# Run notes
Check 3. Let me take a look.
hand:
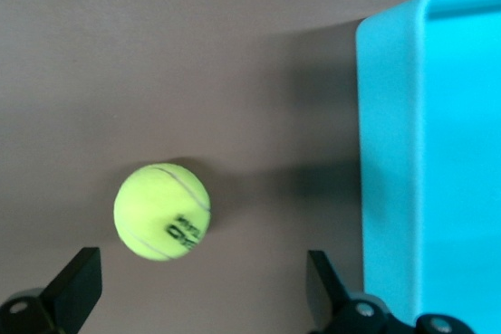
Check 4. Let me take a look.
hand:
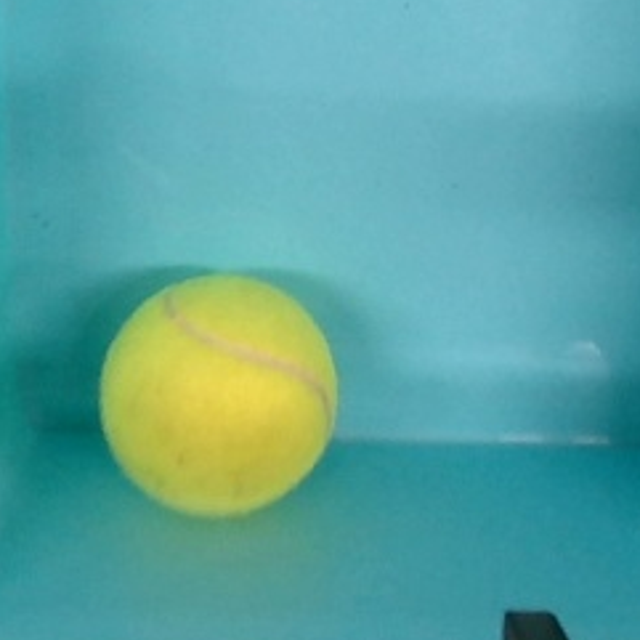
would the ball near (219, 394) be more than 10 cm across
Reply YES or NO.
NO
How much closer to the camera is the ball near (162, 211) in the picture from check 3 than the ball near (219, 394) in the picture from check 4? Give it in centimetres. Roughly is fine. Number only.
5
